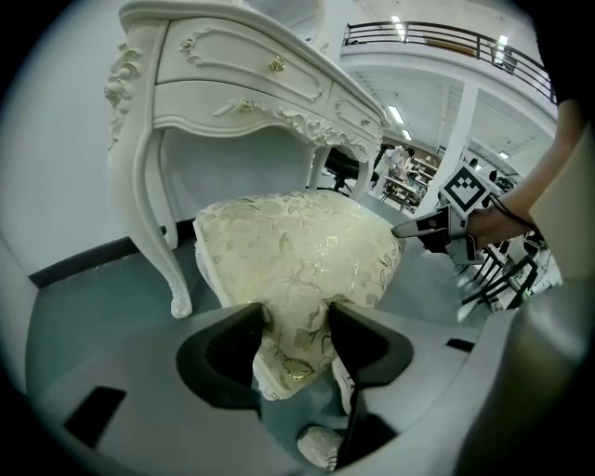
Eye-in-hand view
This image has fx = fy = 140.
nearer to lens (point column 326, row 116 / point column 195, row 311) = Point column 326, row 116.
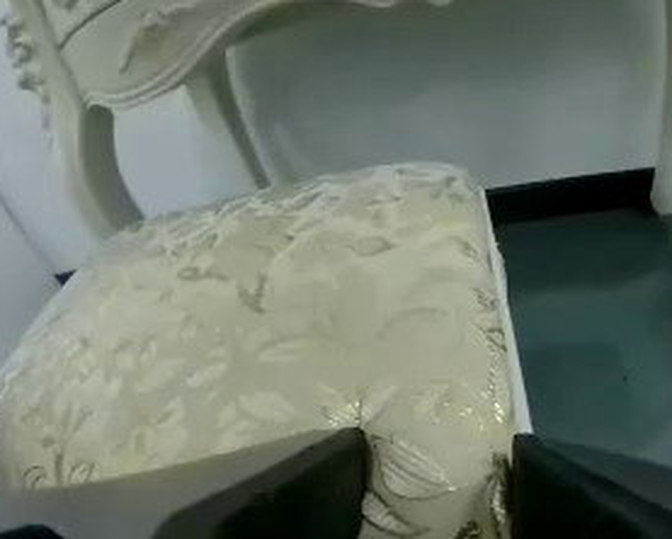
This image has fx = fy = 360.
nearer to lens (point column 576, row 156 / point column 627, row 277) = Point column 627, row 277.
